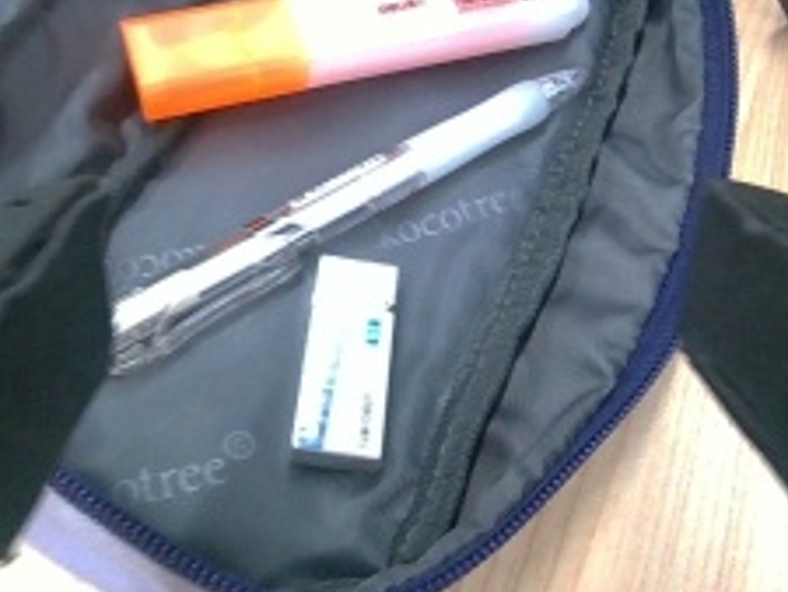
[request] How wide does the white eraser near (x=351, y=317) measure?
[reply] 1.6 centimetres
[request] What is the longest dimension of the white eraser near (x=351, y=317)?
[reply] 4.3 centimetres
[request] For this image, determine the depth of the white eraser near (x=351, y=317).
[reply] 16.0 centimetres
